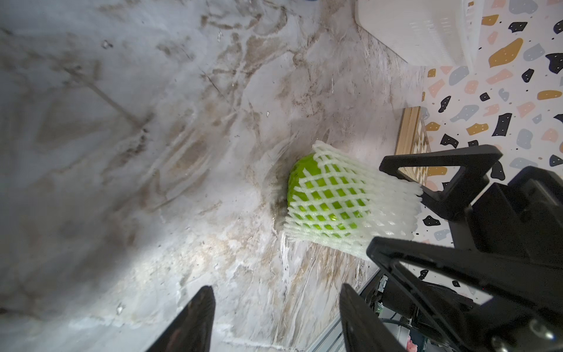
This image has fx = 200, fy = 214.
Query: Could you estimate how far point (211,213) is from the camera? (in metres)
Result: 0.139 metres or so.
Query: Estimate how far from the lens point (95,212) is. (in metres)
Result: It's about 0.095 metres away.
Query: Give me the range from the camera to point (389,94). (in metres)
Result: Approximately 0.365 metres.
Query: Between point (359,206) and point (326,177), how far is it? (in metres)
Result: They're about 0.034 metres apart.
